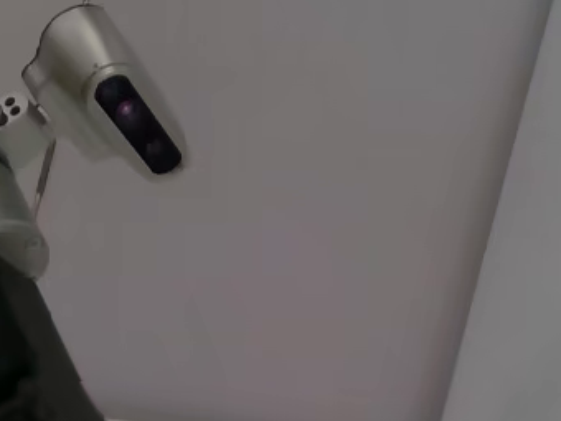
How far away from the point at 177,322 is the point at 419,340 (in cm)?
21.4

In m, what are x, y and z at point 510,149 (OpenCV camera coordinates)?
(0.198, -0.053, 0.861)

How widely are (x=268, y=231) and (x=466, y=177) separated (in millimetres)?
178

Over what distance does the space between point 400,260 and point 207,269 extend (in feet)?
0.547

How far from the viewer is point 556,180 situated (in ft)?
2.640

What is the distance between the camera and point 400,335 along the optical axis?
34.43 inches

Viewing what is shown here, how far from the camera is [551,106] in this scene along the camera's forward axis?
0.824 metres

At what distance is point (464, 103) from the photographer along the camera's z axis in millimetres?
836

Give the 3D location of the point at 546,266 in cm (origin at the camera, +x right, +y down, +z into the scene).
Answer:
(21.1, 4.4, 80.0)

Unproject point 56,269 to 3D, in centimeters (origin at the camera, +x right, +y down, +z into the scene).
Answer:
(-17.6, 4.6, 79.0)

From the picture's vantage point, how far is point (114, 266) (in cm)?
79.9

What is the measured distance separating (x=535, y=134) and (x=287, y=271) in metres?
0.237

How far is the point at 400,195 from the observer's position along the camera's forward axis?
2.761 ft

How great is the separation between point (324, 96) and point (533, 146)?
18.4 centimetres

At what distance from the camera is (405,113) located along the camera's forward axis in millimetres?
824

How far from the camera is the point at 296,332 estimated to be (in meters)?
0.849

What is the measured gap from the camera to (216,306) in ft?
2.714

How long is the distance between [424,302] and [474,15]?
249 millimetres
